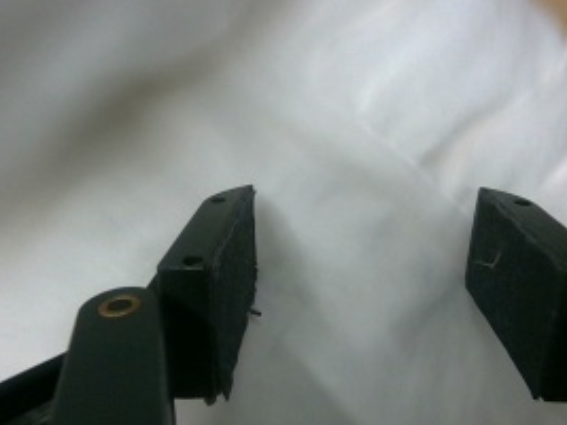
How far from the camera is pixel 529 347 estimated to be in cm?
7.8

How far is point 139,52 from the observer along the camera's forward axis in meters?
0.201

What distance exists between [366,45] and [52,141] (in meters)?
0.133

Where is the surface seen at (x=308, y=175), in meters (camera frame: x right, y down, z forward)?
(0.010, -0.014, 0.168)

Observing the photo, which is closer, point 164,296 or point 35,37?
point 164,296

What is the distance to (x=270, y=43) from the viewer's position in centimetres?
19.9

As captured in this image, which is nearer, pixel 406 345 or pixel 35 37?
pixel 406 345

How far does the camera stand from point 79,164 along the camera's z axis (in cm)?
17.9

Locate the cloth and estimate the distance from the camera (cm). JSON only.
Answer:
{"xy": [379, 109], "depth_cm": 17.6}

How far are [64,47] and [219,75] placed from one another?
71 millimetres

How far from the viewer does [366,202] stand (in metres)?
0.161

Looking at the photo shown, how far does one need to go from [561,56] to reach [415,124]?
76mm

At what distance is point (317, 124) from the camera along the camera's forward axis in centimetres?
17.7

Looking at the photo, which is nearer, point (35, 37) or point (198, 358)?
point (198, 358)

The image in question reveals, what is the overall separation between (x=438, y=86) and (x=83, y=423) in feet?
0.548

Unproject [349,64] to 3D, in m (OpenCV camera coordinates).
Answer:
(0.028, -0.062, 0.191)

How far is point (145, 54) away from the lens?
200mm

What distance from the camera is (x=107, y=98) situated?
19.1cm
